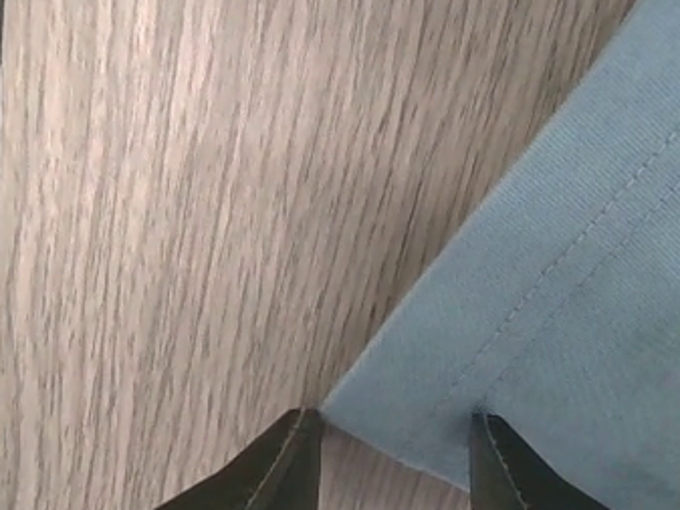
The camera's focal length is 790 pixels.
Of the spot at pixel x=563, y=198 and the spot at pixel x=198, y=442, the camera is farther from the spot at pixel x=198, y=442.
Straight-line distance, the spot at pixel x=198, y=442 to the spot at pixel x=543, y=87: 91 millimeters.
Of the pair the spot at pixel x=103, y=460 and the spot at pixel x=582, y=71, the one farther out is the spot at pixel x=103, y=460.
